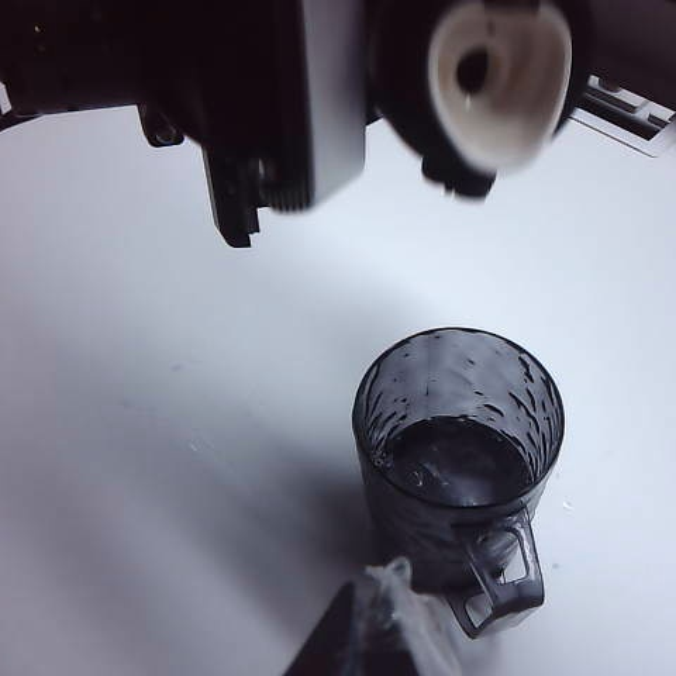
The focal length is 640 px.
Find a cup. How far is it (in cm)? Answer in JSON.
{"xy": [459, 411], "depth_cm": 29.7}
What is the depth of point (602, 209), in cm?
44.5
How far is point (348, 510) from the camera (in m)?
0.309
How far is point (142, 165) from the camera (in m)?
0.465
